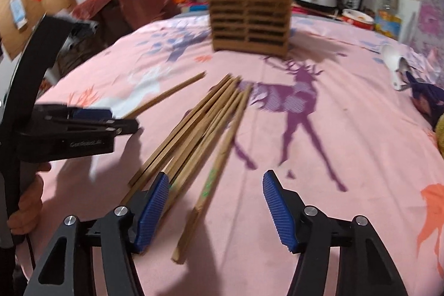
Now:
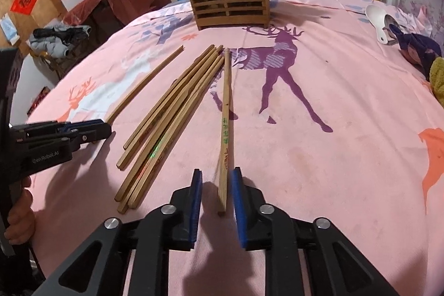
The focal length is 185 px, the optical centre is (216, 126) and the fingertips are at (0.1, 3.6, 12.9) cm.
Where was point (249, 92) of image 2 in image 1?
[269, 139]
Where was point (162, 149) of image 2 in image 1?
[176, 193]
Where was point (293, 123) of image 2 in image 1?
[311, 179]
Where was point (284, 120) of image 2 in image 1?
[303, 176]
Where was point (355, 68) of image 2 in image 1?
[371, 120]
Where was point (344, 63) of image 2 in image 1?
[361, 113]
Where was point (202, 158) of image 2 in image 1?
[218, 208]
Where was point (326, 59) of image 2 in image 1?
[344, 107]
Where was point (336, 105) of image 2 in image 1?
[352, 162]
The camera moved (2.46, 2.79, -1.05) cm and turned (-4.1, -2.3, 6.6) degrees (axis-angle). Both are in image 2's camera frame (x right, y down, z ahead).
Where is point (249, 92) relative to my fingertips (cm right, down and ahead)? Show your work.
Same point in image 1: (269, 139)
Lens distortion: small
Without the rotation = (269, 139) rotated by (4.1, 2.3, -6.6) degrees = (277, 119)
Shift in x = 277 − 249 = 28 px
Pixels from centre = 277 − 216 = 61 px
Depth = (focal length × move right − pixels from centre × move ahead) / shift = (185 × 2.46 − 61 × (-1.05)) / 28 = (455.1 − (-64.05)) / 28 = 519.15 / 28 = 18.5 cm
Right of the camera = (x − centre x) × depth / focal length = (249 − 216) × 18.5 / 185 = 3.3 cm
Down from the camera = (y − centre y) × depth / focal length = (92 − 126) × 18.5 / 185 = -3.4 cm
From the fingertips = (right, down, depth) − fingertips = (3.3, -3.4, 18.5) − (0.1, 3.6, 12.9) = (3.2, -7.0, 5.6) cm
Is that point where the fingertips would close? no
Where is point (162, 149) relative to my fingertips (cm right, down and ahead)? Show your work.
Same point in image 1: (176, 193)
Lens distortion: too large to triangulate
Estimated depth ≈ 15.3 cm
Right of the camera = (x − centre x) × depth / focal length = (162 − 216) × 15.3 / 185 = -4.5 cm
Down from the camera = (y − centre y) × depth / focal length = (149 − 126) × 15.3 / 185 = 1.9 cm
From the fingertips = (right, down, depth) − fingertips = (-4.5, 1.9, 15.3) − (0.1, 3.6, 12.9) = (-4.6, -1.7, 2.4) cm
Is that point where the fingertips would close? no
